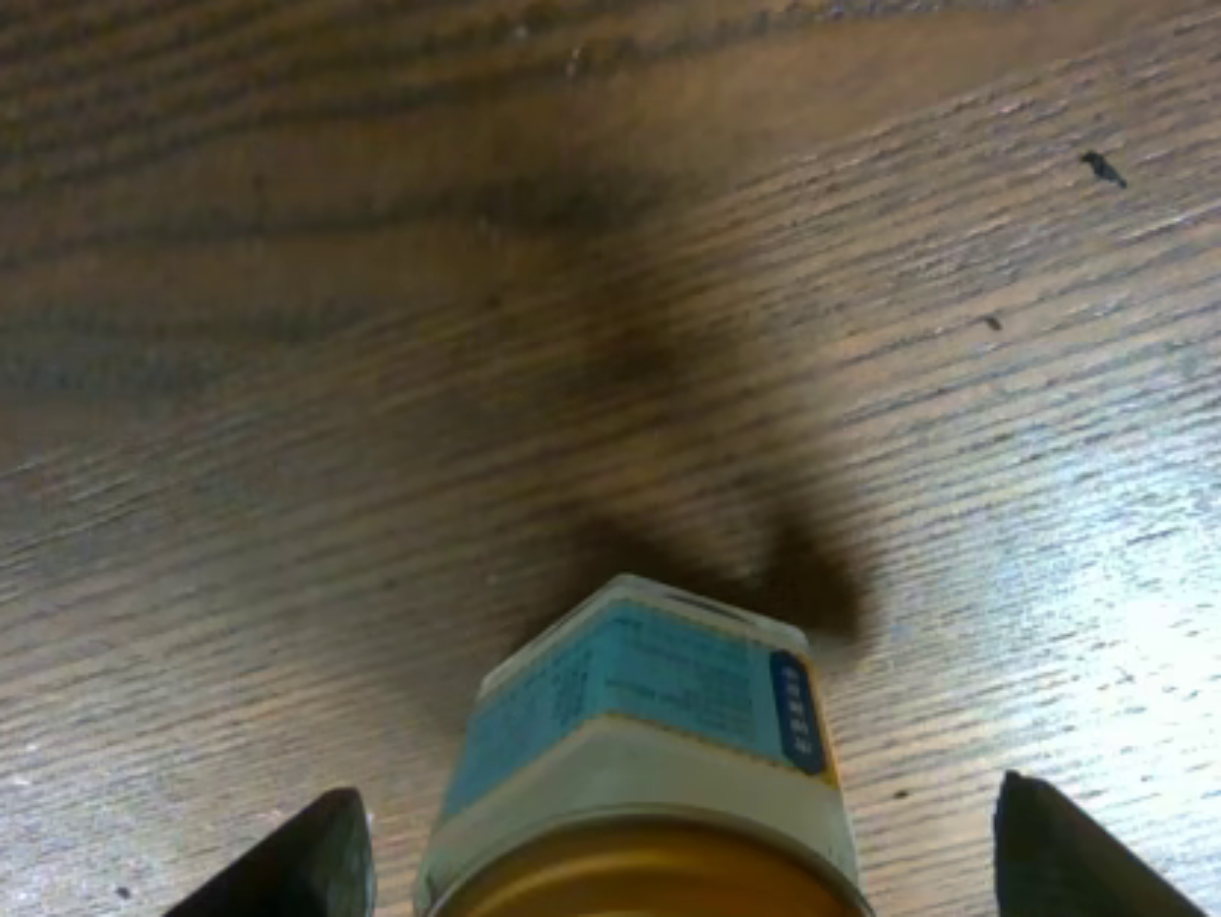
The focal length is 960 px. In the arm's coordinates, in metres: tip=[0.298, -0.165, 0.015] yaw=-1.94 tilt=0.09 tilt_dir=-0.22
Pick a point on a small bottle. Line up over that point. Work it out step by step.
Small bottle: pixel (638, 897)
Spot straight below the gripper: (648, 703)
Error right in the picture ≈ 0.000 m
Error up in the picture ≈ 0.013 m (measured in the arm's xy plane; from this camera angle, the point appears below the landing spot)
Picture right, in the arm's axes = (cos(yaw), sin(yaw)) = (cos(-1.94), sin(-1.94)) = (-0.361, -0.933)
Picture up, in the arm's axes = (-sin(yaw), cos(yaw)) = (0.933, -0.361)
Move = error right * picture right + error up * picture up = 0.000 * (-0.361, -0.933) + 0.013 * (0.933, -0.361) = (0.012, -0.005) m
Target = tip + move = (0.298, -0.165) + (0.012, -0.005) = (0.310, -0.170) m
Length of the move = sqrt(0.012^2 + (-0.005)^2) = 0.013 m
Already lined up (within 0.02 m)? 0.013 < 0.02, so yes
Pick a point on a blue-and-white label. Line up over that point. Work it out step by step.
Blue-and-white label: pixel (644, 667)
Spot straight below the gripper: (648, 703)
Error right in the picture ≈ -0.001 m
Error up in the picture ≈ 0.018 m
Picture right, in the arm's axes = (cos(yaw), sin(yaw)) = (cos(-1.94), sin(-1.94)) = (-0.361, -0.933)
Picture up, in the arm's axes = (-sin(yaw), cos(yaw)) = (0.933, -0.361)
Move = error right * picture right + error up * picture up = -0.001 * (-0.361, -0.933) + 0.018 * (0.933, -0.361) = (0.017, -0.006) m
Target = tip + move = (0.298, -0.165) + (0.017, -0.006) = (0.315, -0.171) m
Length of the move = sqrt(0.017^2 + (-0.006)^2) = 0.018 m
Already lined up (within 0.02 m)? 0.018 < 0.02, so yes
